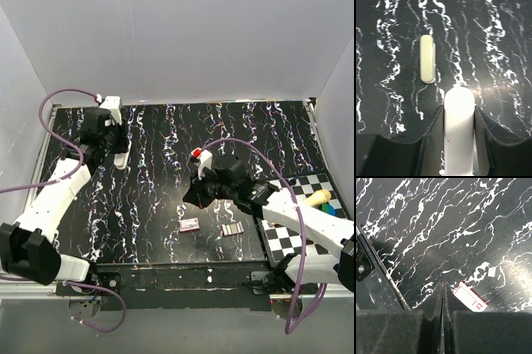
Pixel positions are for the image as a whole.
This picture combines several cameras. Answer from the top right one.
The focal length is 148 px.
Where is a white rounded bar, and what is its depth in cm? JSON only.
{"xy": [459, 128], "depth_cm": 13.1}
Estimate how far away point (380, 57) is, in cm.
36.0
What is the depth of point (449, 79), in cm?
37.0
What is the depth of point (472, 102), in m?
0.133
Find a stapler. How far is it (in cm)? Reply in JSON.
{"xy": [427, 58], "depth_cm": 32.5}
